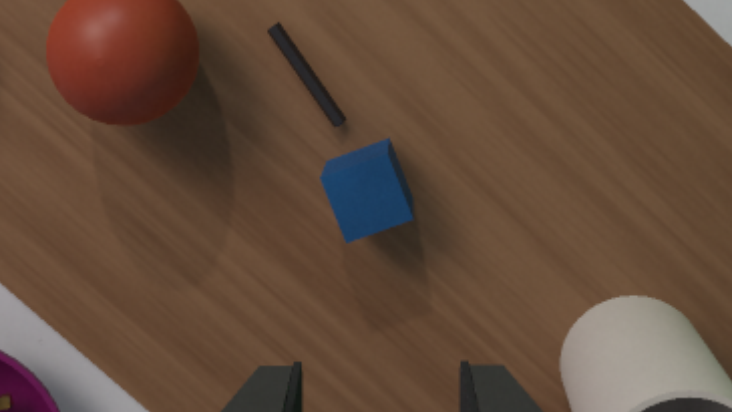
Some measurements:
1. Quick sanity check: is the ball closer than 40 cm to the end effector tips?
Yes
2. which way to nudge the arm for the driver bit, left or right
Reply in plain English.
Left, judging by the image.
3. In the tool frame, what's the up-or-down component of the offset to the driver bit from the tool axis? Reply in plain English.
About 0.4 cm up.
